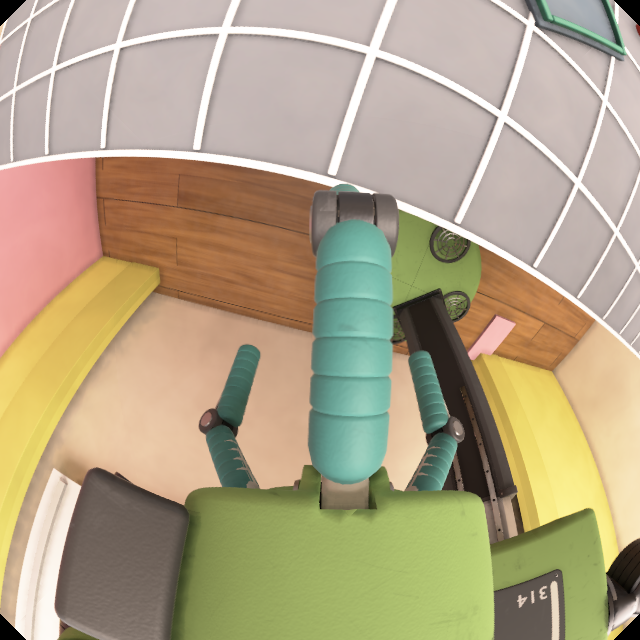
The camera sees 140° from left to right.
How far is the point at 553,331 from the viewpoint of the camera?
3.807 feet

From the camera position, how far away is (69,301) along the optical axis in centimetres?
73.9

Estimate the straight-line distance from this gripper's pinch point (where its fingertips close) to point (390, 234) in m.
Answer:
0.09

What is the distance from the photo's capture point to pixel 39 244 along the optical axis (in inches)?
22.02

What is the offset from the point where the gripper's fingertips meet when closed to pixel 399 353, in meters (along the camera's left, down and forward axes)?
(-0.406, 0.177, 1.185)

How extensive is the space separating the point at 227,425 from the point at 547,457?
1.44m

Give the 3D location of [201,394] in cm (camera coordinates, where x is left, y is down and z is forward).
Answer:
(42.2, 26.5, 84.2)

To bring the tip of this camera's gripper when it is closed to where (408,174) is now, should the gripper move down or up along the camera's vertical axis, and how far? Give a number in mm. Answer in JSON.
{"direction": "up", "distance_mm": 99}

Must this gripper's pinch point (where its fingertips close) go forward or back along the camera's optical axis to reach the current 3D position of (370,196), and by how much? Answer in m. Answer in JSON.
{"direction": "back", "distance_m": 0.086}

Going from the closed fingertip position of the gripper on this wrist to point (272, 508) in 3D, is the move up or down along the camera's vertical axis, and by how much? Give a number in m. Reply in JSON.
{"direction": "down", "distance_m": 0.031}

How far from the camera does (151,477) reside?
564 millimetres

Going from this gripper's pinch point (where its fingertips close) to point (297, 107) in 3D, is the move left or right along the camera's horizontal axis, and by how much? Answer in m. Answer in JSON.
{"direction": "left", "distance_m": 0.023}

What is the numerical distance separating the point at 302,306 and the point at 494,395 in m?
1.05

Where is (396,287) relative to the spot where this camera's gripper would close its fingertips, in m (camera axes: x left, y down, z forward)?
(-0.232, -0.100, 0.666)

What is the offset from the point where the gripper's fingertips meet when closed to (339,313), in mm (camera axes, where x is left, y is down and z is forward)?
(6, 1, -91)

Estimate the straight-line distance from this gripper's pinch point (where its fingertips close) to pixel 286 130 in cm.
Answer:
12.7

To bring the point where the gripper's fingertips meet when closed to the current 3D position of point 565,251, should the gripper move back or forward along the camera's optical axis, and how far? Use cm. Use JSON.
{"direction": "forward", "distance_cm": 3.9}

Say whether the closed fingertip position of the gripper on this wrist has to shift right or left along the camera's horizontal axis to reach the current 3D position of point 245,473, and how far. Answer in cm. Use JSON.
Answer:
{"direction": "left", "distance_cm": 3.7}

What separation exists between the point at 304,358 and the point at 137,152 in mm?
1024

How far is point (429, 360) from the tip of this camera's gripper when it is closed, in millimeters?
59
